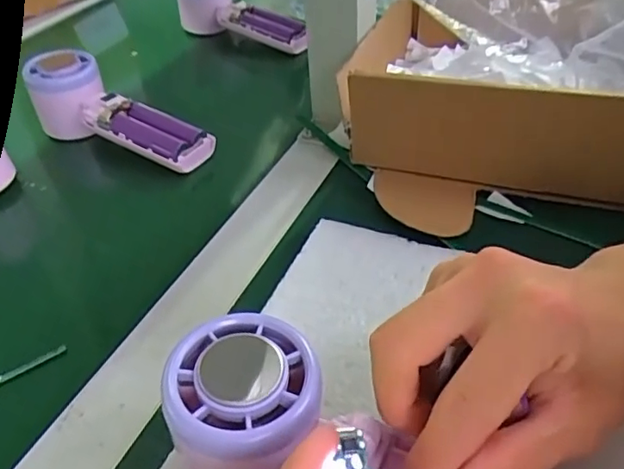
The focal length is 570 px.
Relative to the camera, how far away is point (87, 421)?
266mm

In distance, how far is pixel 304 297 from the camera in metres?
0.300

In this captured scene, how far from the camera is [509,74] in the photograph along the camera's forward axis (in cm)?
41.3

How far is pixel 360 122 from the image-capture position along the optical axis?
1.224 ft

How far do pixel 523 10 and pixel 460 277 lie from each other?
0.972 feet

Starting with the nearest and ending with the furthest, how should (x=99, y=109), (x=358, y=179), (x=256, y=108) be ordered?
(x=358, y=179) < (x=99, y=109) < (x=256, y=108)

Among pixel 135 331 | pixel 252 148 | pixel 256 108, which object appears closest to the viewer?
pixel 135 331

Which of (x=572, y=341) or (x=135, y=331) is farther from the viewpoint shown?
(x=135, y=331)

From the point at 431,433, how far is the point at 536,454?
3.3cm

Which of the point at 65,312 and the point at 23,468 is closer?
the point at 23,468

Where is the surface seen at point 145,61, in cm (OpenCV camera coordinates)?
(-24.2, -25.1, 83.2)

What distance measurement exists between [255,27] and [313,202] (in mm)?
278

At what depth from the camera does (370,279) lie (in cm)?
30.8

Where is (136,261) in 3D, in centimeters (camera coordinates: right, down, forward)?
(-24.6, 3.8, 80.5)

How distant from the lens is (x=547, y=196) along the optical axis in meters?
0.361

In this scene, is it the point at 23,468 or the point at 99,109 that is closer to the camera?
the point at 23,468

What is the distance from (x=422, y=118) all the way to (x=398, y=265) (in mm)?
102

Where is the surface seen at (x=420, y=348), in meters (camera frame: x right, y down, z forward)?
(0.036, 0.038, 0.190)

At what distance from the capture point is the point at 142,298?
0.833m

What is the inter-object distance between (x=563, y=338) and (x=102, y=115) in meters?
0.374

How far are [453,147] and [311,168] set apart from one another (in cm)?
10.2

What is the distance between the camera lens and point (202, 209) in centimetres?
80.9

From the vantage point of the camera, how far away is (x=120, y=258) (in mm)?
797
